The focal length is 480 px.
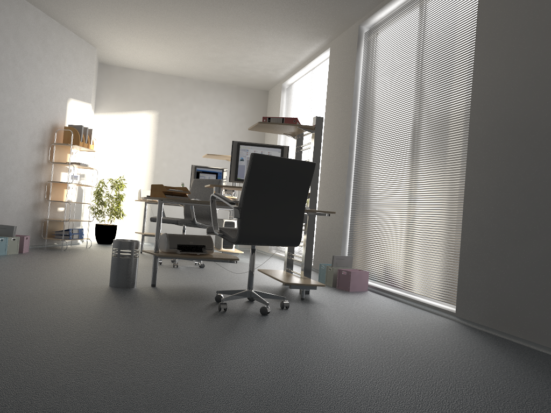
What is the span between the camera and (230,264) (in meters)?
6.05

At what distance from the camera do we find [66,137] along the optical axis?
641 cm

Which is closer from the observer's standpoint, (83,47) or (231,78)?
(83,47)

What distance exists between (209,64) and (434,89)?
14.5ft

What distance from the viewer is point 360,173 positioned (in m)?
5.31

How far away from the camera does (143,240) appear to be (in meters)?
6.59

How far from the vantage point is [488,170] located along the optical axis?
333 cm

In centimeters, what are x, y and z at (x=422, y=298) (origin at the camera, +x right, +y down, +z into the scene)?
(127, 80, 414)

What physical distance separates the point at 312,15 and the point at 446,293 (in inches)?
137

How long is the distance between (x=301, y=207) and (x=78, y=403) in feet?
6.65

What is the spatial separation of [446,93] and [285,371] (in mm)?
2880

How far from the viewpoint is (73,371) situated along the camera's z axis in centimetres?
183

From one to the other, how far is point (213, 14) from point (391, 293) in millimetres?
3798

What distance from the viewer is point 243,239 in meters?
3.09

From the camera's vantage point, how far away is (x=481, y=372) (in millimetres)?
2252

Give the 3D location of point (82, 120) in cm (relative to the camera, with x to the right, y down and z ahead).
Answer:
(-285, -127, 706)

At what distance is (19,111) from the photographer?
5.73 meters

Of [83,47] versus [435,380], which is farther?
[83,47]

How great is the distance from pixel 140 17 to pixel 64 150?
6.88ft

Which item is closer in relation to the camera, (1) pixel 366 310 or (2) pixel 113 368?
(2) pixel 113 368

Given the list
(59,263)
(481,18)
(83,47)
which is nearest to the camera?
(481,18)

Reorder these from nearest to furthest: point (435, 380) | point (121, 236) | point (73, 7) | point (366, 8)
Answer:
point (435, 380), point (366, 8), point (73, 7), point (121, 236)

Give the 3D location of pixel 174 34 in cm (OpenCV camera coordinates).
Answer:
(-136, -232, 643)
